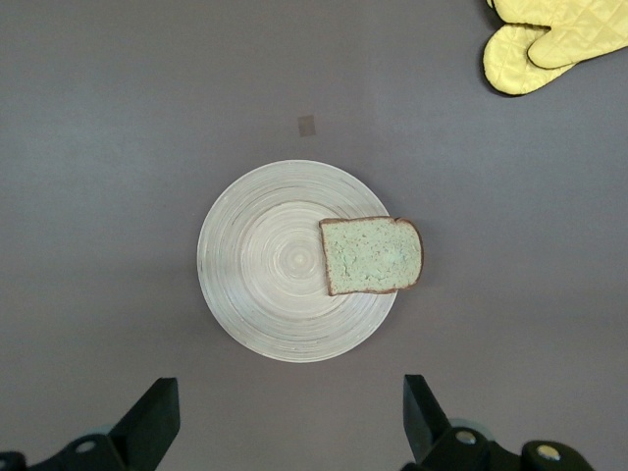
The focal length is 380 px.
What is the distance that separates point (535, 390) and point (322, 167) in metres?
0.492

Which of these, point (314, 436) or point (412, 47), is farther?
point (314, 436)

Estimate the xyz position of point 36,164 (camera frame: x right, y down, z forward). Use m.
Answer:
(-0.439, -0.118, 0.591)

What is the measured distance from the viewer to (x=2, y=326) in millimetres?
626

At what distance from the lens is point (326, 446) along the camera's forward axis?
0.634 metres

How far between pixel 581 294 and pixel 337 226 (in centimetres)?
39.5

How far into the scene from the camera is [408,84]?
558 mm

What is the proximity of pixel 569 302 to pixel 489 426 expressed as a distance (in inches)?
9.36

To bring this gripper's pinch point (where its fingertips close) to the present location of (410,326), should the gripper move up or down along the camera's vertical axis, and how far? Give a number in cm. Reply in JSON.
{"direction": "down", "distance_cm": 7.5}

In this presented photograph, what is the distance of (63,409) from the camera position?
64.0 centimetres

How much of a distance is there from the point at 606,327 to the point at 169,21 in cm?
81.4

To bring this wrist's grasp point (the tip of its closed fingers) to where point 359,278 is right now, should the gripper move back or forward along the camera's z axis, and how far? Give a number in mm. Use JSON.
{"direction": "forward", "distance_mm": 389}

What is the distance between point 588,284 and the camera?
579mm

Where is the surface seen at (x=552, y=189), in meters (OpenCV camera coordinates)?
(0.353, -0.075, 0.565)

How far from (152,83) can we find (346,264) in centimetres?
39.9

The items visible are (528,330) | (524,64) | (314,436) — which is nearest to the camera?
(524,64)

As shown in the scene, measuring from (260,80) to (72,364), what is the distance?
55.6 centimetres

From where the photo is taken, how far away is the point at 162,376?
0.628m

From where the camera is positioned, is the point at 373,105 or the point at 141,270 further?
the point at 141,270

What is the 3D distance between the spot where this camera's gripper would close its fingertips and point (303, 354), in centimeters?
42.9

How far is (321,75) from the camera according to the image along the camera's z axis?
561 millimetres

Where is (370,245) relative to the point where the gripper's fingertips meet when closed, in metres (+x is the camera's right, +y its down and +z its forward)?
(0.086, -0.054, 0.376)

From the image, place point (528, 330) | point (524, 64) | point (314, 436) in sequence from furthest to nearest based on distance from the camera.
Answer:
1. point (314, 436)
2. point (528, 330)
3. point (524, 64)

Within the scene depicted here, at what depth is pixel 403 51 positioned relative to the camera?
55.2 centimetres

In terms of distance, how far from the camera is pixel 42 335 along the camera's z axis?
2.052 feet

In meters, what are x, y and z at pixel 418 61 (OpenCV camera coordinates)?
(0.149, -0.261, 0.553)
